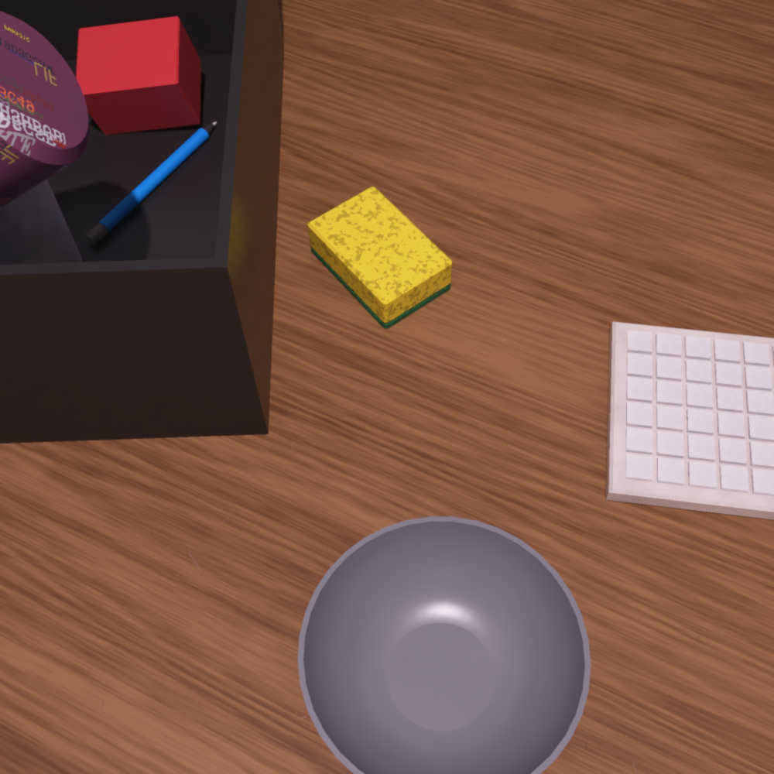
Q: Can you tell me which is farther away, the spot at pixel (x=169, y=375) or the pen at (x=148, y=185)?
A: the pen at (x=148, y=185)
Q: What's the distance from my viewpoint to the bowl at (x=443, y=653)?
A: about 54.2 centimeters
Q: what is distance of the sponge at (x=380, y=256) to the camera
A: about 66.3 centimeters
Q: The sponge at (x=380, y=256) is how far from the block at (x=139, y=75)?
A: about 23.6 centimeters
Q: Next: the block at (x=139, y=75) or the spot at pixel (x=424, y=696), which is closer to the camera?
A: the spot at pixel (x=424, y=696)
